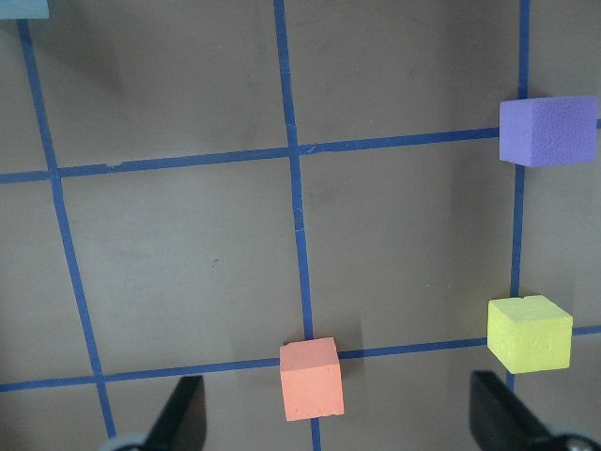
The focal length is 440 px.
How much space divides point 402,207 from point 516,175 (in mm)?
125

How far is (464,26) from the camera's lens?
422 mm

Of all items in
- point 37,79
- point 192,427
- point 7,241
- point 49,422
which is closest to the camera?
point 192,427

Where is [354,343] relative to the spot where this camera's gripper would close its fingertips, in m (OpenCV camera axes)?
(0.048, 0.077, 0.340)

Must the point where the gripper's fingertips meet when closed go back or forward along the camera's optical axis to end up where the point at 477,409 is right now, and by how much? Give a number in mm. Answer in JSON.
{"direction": "back", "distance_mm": 21}

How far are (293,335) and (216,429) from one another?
6.03 inches

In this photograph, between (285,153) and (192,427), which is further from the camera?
(285,153)

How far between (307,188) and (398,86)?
13.5cm

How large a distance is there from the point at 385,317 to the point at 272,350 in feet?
0.439

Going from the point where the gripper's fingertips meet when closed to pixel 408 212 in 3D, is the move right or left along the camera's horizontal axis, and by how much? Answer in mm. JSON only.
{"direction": "right", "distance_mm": 101}

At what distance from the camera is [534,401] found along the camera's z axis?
529 millimetres

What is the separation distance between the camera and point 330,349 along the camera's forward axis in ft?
1.535

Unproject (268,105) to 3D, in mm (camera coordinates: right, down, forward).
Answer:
(-34, -119, 433)

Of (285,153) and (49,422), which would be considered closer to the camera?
(285,153)

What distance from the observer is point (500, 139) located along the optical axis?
44.6cm

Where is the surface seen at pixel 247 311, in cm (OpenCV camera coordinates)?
(-6.1, 9.6, 48.6)

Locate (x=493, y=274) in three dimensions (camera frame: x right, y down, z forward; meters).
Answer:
(0.213, 0.055, 0.486)

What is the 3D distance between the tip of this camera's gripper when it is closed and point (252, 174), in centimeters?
31.6

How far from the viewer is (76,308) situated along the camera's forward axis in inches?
18.81

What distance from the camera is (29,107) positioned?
16.74 inches

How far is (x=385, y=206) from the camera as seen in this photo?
1.518 ft

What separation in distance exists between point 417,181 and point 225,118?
0.207 metres

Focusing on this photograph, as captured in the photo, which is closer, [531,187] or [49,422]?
[531,187]

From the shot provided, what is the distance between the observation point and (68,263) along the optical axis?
465 millimetres

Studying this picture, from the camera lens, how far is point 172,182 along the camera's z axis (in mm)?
448

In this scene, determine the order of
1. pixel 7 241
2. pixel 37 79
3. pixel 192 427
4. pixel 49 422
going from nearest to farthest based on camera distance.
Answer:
pixel 192 427, pixel 37 79, pixel 7 241, pixel 49 422

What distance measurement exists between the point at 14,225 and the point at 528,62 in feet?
1.801
